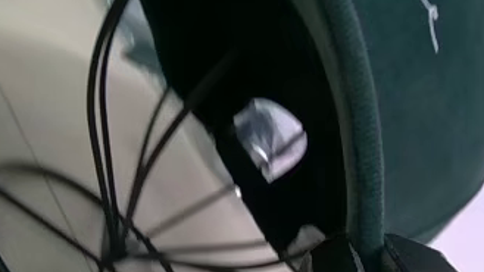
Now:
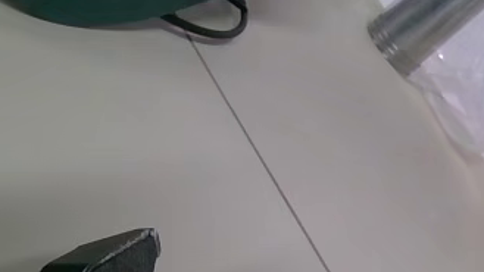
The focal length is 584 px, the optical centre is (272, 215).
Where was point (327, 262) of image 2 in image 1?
out of view
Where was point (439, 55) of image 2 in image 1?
out of view
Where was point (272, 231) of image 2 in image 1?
out of view
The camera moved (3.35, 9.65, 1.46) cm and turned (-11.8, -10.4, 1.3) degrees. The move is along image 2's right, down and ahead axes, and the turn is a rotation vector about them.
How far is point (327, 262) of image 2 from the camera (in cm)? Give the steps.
Same point in image 1: out of view, so can't triangulate
Depth by eye ≈ 25.6 cm
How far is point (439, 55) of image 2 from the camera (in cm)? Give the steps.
Same point in image 1: out of view, so can't triangulate
Depth by eye ≈ 52.4 cm
